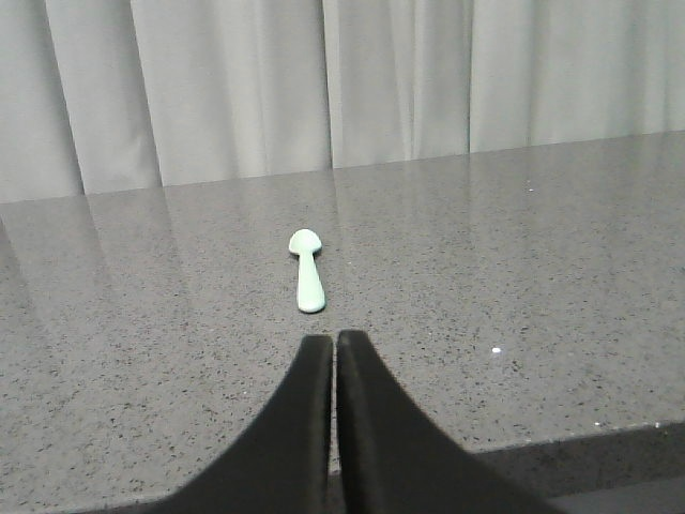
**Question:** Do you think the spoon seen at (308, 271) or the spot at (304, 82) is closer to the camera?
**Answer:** the spoon seen at (308, 271)

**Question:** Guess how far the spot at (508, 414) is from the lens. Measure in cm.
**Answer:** ~28.7 centimeters

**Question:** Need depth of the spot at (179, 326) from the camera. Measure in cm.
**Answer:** ~41.1 centimeters

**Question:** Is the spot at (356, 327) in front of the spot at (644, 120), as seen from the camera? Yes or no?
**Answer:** yes

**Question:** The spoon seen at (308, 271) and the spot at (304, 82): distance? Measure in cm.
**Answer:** ~44.9 centimeters

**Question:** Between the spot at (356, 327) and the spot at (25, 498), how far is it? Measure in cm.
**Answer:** ~21.8 centimeters

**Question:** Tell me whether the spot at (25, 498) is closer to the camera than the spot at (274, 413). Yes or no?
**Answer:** no

